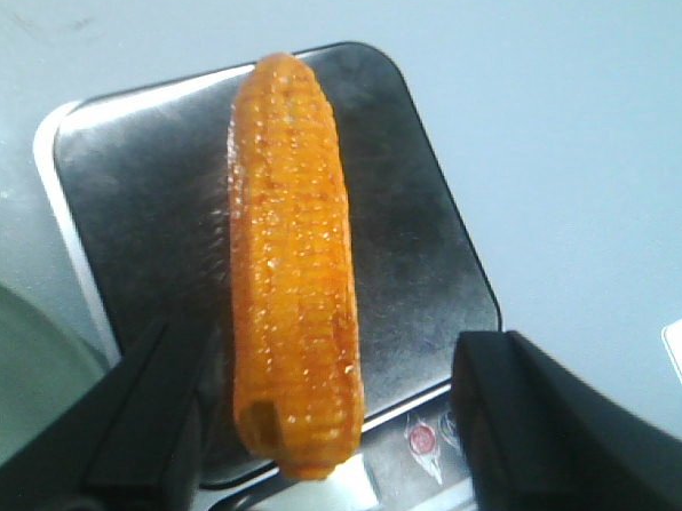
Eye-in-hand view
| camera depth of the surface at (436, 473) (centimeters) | 21.8 |
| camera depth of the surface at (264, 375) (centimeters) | 15.7 |
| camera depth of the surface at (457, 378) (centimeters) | 11.1 |
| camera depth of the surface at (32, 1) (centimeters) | 23.5 |
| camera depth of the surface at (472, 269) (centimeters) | 22.4 |
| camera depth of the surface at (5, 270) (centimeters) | 21.3 |
